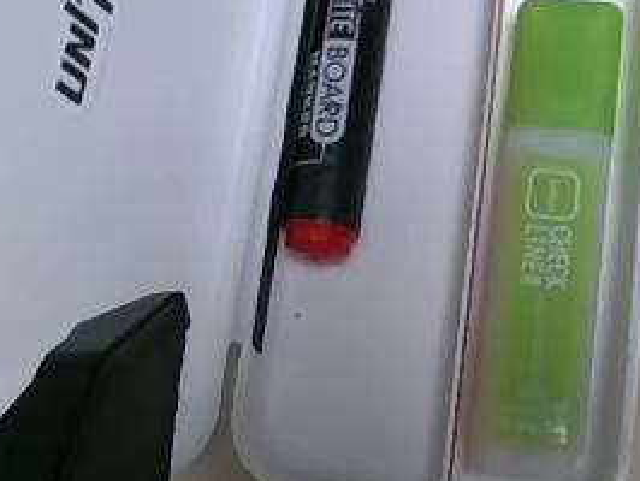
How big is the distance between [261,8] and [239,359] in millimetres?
86

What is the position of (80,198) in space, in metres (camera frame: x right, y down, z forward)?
(-0.049, -0.008, 0.197)

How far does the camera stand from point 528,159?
214mm

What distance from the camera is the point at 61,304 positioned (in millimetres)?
191

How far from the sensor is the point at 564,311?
202mm

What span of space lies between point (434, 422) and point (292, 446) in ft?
0.107

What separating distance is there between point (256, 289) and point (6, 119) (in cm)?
6.5

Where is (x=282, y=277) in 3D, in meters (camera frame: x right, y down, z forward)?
(-0.008, 0.009, 0.224)

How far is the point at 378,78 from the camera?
231mm

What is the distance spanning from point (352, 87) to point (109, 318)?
0.409 ft

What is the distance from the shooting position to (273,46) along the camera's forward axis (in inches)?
9.18

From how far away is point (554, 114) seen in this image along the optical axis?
0.216 m

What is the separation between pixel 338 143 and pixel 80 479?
143 mm

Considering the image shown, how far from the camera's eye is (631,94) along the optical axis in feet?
0.729

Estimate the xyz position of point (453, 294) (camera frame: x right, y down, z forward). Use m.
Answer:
(0.032, 0.013, 0.219)

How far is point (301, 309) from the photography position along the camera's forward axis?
22.2 centimetres

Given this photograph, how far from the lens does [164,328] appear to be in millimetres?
115

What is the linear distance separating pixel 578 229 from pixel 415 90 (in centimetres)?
5.6

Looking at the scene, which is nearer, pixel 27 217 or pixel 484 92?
pixel 27 217
